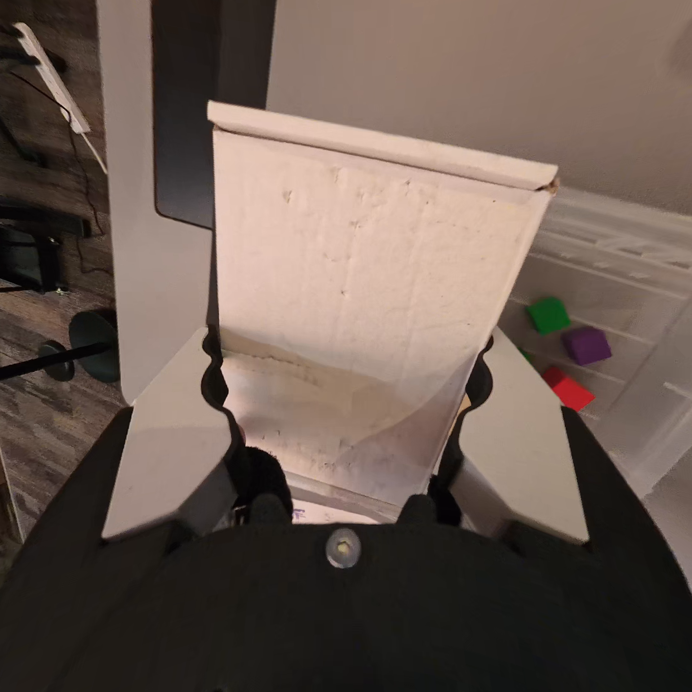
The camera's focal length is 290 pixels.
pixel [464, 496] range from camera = 6.8 centimetres.
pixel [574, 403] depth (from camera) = 21.7 centimetres.
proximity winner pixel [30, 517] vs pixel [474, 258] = Pixel [474, 258].
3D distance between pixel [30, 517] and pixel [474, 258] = 376.3 centimetres.
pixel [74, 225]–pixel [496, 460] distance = 186.1 centimetres.
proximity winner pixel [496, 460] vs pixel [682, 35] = Pixel [496, 460].
